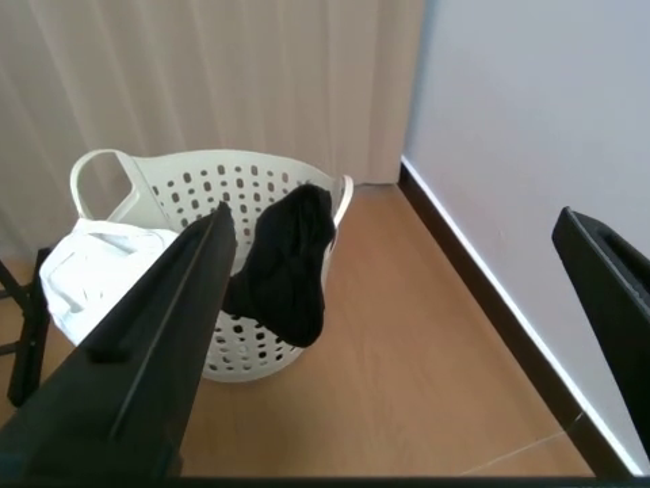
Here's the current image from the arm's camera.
Query: For the spot at [428, 57] and the spot at [527, 75], which is farther from the camera?
Result: The spot at [428, 57].
Query: Which is the closer of the two, the spot at [150, 98] or the spot at [85, 213]?
Result: The spot at [85, 213].
Query: How far away from the viewer does the spot at [522, 224] sit, in cm? No need to be exact.
Result: Approx. 83 cm.
Query: Say how far the spot at [425, 438] is from the spot at [527, 75]. Give it in cm. No need to be exact.
Result: Approx. 68 cm.
Query: Estimate, in the real 3D scene, the distance from the spot at [489, 365] to the spot at [522, 224]. Give it in cm. No need to be exact.
Result: Approx. 31 cm.
Query: please estimate depth for the spot at [489, 365]
Give it in cm. No need to be exact.
Result: Approx. 91 cm.
Query: What is the direct line distance between the spot at [85, 213] and the spot at [428, 57], in cm? No need to be exact.
Result: Approx. 79 cm.
Query: So how far away from us is the spot at [425, 438] in this picture, in cm? No need to be exact.
Result: Approx. 80 cm.
